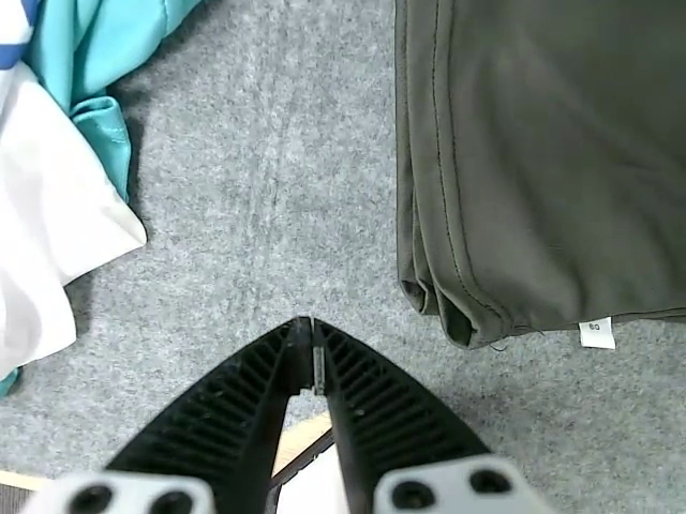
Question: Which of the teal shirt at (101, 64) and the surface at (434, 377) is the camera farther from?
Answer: That's the surface at (434, 377).

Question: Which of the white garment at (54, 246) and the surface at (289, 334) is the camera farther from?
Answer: That's the white garment at (54, 246).

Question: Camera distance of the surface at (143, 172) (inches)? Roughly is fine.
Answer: It's about 9 inches away.

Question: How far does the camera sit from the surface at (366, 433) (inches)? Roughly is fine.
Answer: Maybe 4 inches.

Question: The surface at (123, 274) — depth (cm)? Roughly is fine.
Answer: Approximately 23 centimeters.

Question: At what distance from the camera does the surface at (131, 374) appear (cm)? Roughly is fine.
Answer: 25 centimeters from the camera.

